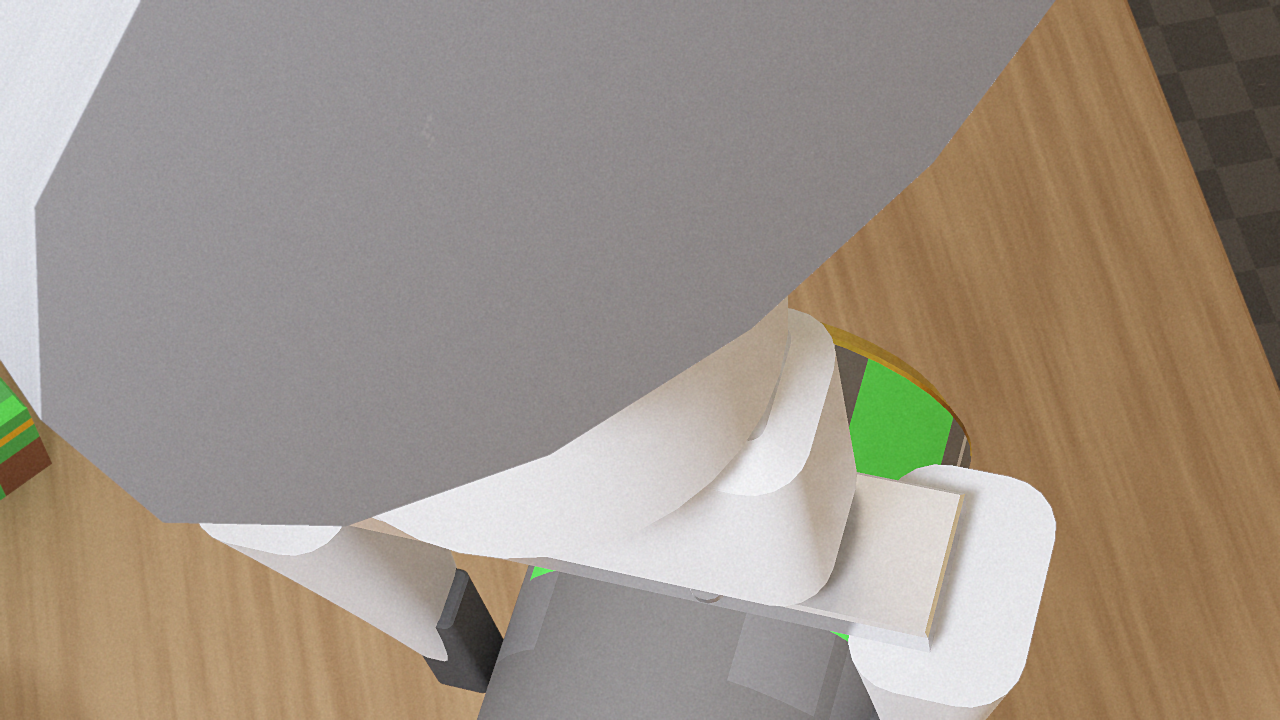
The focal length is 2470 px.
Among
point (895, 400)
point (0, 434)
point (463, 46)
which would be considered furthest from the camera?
point (0, 434)

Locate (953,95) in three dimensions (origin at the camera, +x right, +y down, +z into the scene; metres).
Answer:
(0.025, -0.021, 0.200)

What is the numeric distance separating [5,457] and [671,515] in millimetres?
494

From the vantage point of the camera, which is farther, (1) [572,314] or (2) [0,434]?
(2) [0,434]

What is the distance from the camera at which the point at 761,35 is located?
0.174 meters

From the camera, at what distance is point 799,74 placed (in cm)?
18.1

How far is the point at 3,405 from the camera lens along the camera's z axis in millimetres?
733

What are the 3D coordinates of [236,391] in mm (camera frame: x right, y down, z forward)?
(-27, 2, 166)

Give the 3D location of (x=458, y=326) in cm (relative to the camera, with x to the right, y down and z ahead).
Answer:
(-1.3, -0.2, 17.8)

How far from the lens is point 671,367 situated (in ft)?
0.675

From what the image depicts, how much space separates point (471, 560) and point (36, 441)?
137 millimetres

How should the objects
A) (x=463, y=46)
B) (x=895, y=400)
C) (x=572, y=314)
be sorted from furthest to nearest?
(x=895, y=400) > (x=572, y=314) > (x=463, y=46)

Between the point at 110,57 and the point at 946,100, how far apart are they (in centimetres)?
8.6

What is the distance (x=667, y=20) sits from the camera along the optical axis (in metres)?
0.164

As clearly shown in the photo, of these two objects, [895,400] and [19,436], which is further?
[19,436]

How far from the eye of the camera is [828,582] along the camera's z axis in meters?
0.313

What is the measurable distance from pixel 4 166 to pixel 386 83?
0.024 metres

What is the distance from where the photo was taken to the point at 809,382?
0.925ft

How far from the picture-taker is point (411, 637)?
38.0 centimetres

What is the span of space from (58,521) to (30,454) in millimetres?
22

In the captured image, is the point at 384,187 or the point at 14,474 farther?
the point at 14,474

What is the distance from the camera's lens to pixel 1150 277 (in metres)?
0.799

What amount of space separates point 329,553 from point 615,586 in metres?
0.058
